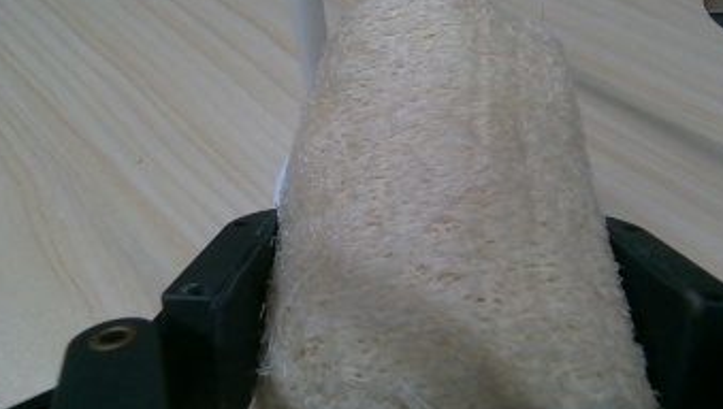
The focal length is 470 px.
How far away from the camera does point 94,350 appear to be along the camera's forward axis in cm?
6.3

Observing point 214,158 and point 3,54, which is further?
point 3,54

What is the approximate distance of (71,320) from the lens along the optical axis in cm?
13.0

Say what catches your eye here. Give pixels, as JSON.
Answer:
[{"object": "pale loofah sponge", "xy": [455, 239]}]

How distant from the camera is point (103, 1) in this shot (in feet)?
0.691

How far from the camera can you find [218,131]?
0.164m

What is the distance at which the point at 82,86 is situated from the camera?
181 mm

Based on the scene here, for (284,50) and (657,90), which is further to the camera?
(284,50)

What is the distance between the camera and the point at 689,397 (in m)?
0.063

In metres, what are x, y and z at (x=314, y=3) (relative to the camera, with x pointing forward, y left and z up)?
(0.086, 0.009, 0.037)

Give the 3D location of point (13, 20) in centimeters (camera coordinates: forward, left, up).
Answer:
(20.7, 15.0, 8.0)

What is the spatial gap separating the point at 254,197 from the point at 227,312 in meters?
0.084

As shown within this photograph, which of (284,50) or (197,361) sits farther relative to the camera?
(284,50)

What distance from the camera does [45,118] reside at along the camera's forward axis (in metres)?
0.173

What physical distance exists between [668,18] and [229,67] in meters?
0.176

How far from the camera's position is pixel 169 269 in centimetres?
13.7

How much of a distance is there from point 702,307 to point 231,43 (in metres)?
0.180

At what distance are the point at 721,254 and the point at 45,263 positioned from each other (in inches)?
7.74
